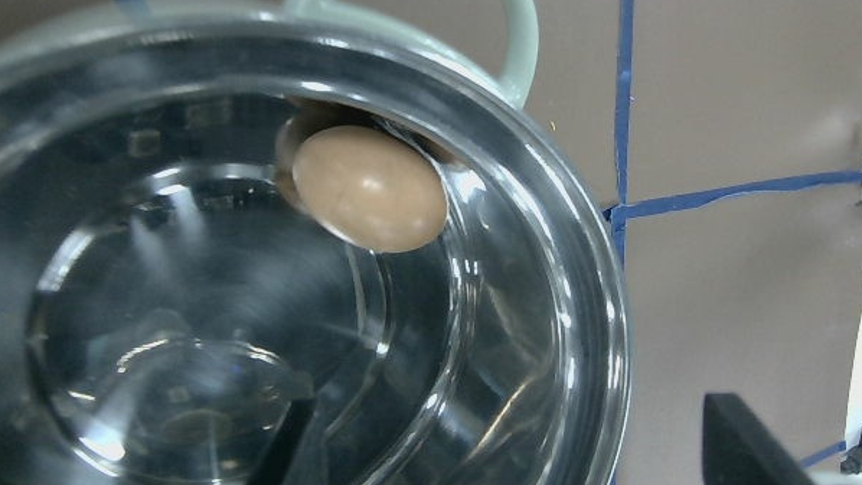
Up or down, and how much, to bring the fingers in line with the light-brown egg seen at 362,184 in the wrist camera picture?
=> up by 46 mm
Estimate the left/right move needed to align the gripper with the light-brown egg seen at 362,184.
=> left by 48 mm
